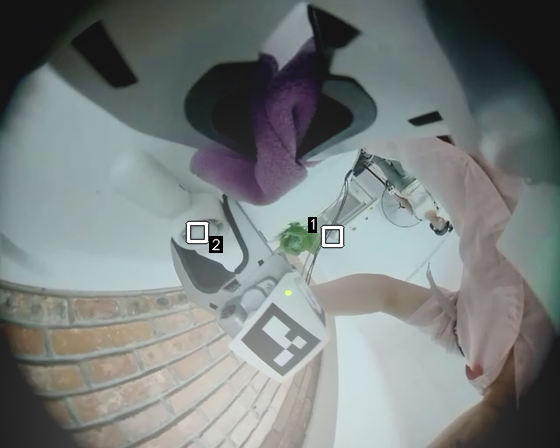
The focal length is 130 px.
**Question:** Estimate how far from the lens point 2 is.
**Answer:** 136 mm

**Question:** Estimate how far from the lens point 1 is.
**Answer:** 2076 mm

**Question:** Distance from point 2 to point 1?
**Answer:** 2168 mm

